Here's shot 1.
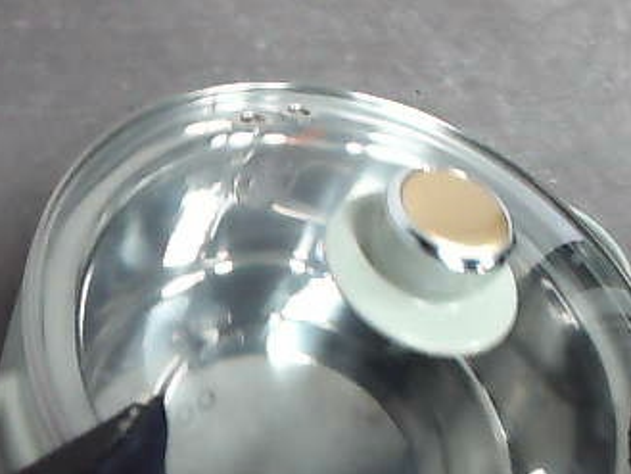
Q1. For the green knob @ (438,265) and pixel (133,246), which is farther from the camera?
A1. Pixel (133,246)

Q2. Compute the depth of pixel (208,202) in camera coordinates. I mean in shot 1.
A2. 35.6cm

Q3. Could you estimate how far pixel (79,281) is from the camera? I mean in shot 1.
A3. 29.6cm

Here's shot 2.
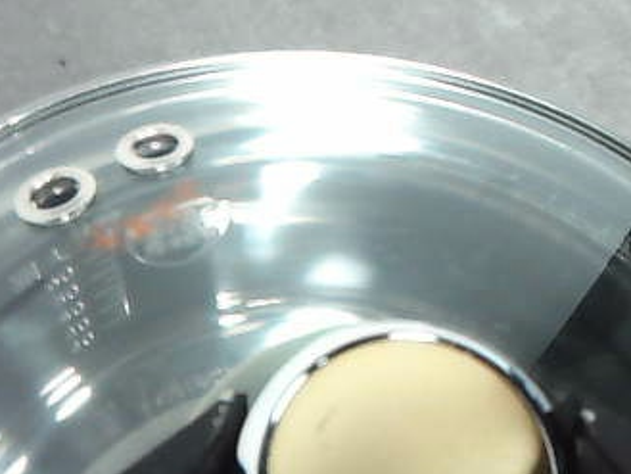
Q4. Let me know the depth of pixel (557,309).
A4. 20.9cm

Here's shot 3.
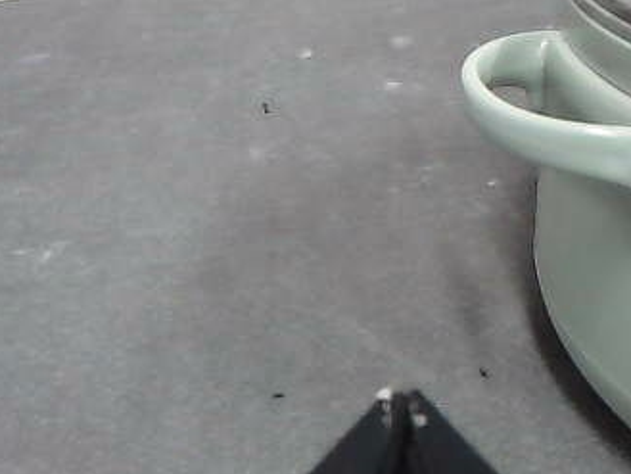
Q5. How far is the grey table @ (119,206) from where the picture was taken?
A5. 43.8cm

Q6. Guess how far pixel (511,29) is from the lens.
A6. 57.5cm

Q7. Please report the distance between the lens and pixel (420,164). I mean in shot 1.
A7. 38.2cm

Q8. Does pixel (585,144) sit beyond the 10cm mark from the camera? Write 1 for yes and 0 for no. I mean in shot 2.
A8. 1

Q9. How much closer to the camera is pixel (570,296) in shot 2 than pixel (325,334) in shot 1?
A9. 19.3cm

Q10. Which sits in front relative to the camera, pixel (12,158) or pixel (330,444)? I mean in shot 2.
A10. Pixel (330,444)

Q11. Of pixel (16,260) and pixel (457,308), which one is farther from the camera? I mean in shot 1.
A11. Pixel (16,260)

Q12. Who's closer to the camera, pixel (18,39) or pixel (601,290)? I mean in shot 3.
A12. Pixel (601,290)

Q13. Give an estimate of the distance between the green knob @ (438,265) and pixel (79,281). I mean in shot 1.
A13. 11.9cm

